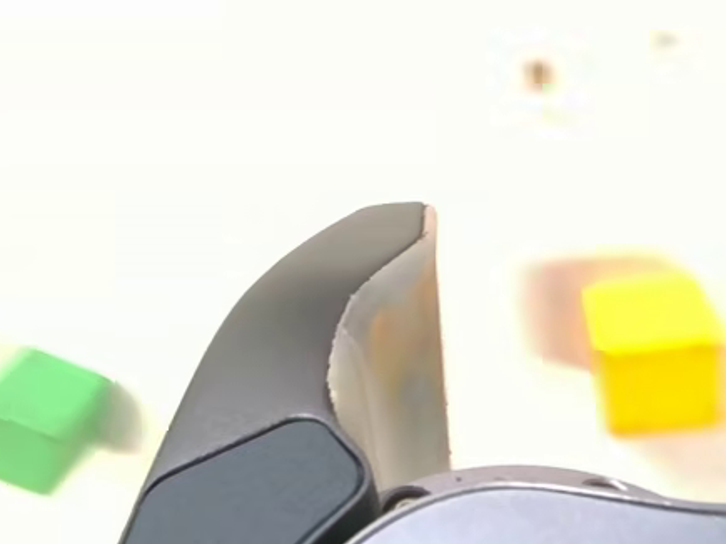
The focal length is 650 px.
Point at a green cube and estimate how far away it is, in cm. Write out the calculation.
Position in the image: (32, 416)
Edges: (12, 482), (56, 358)
Size in the image = √((56 - 12)² + (482 - 358)²) = 132 px
True size ≈ 5.3 cm
Distance from the camera = focal length × true size / size in the image = 650 × 5.3 / 132 = 26.1 cm
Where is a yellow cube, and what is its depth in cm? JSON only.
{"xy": [653, 349], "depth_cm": 21.8}
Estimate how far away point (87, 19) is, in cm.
21.8
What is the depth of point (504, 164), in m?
0.23
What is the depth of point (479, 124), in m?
0.22
